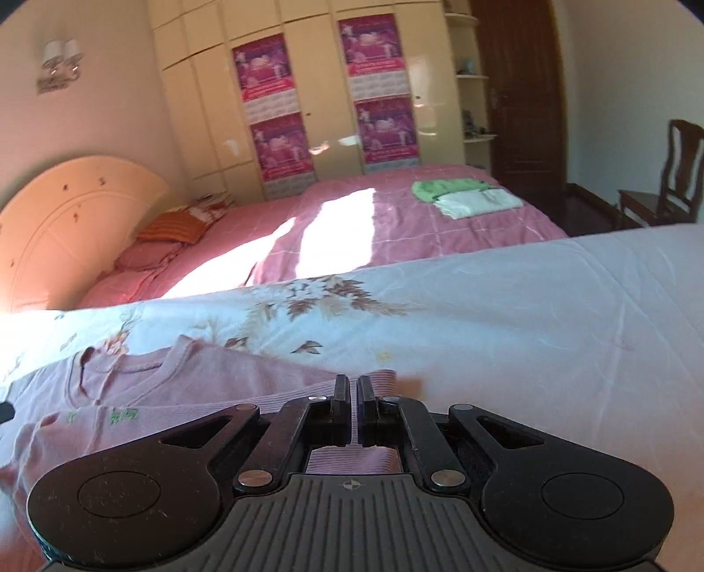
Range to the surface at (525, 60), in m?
1.941 meters.
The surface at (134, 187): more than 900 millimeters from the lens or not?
Yes.
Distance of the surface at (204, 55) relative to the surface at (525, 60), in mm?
2569 millimeters.
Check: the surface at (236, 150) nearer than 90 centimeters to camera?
No.
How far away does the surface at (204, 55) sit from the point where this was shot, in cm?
165.7 centimeters.
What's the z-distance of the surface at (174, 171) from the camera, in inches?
80.2 inches.
